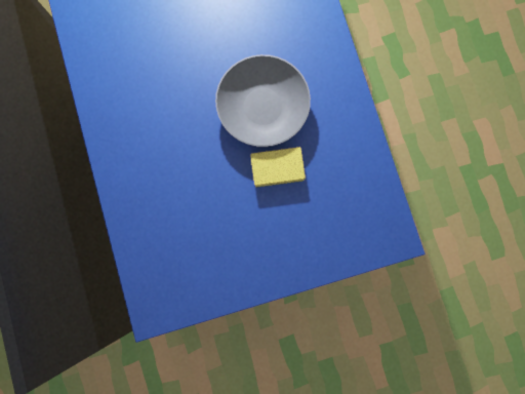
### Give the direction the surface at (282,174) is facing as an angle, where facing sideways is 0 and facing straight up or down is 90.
90 deg

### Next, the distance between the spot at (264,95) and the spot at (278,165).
15.9 centimetres

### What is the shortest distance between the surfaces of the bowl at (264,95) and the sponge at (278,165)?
1.4 centimetres

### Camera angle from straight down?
7 deg

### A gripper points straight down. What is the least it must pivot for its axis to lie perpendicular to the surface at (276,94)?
2 deg

